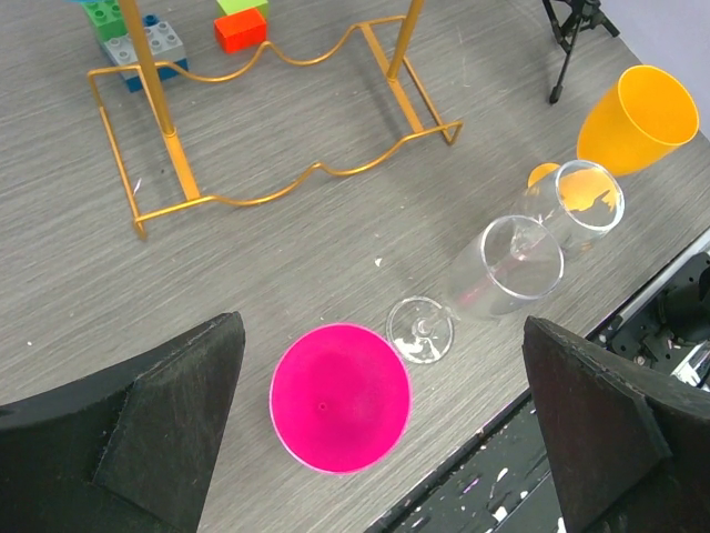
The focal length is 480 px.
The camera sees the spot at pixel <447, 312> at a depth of 48 centimetres.
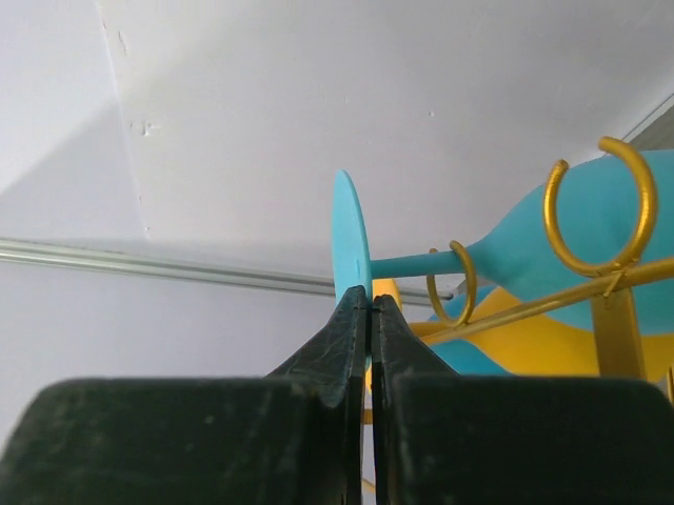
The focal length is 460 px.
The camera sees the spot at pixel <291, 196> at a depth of 69 centimetres.
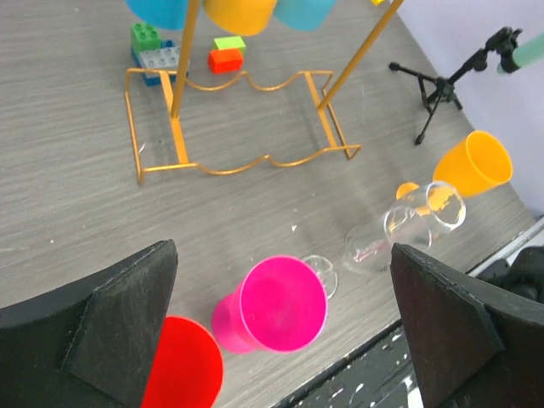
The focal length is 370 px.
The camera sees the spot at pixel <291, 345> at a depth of 33 centimetres.
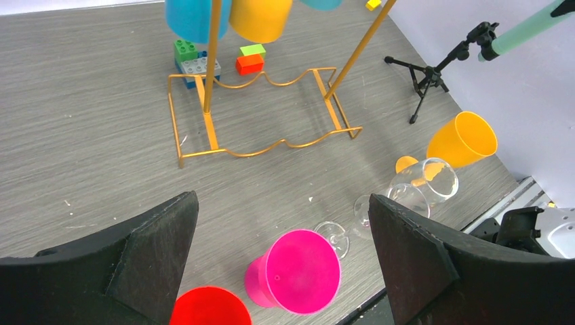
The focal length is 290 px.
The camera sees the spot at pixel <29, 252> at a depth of 37 centimetres.
